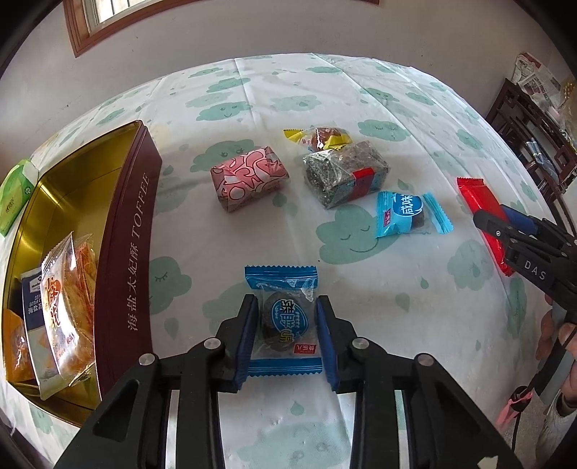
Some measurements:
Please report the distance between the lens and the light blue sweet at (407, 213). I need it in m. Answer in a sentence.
In camera coordinates, the light blue sweet at (407, 213) has a depth of 0.133 m.

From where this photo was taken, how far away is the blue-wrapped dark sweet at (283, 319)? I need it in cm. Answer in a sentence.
The blue-wrapped dark sweet at (283, 319) has a depth from the camera of 11.0 cm.

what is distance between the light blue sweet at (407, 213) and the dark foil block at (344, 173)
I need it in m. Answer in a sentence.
The real-world distance between the light blue sweet at (407, 213) and the dark foil block at (344, 173) is approximately 0.051 m.

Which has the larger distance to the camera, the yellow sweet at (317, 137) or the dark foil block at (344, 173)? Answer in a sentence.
Comparing the yellow sweet at (317, 137) with the dark foil block at (344, 173), the object at greater depth is the yellow sweet.

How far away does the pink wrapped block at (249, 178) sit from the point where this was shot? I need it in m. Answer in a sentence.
From the lens, the pink wrapped block at (249, 178) is about 0.142 m away.

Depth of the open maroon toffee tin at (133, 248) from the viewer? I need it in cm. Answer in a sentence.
In this image, the depth of the open maroon toffee tin at (133, 248) is roughly 11.9 cm.

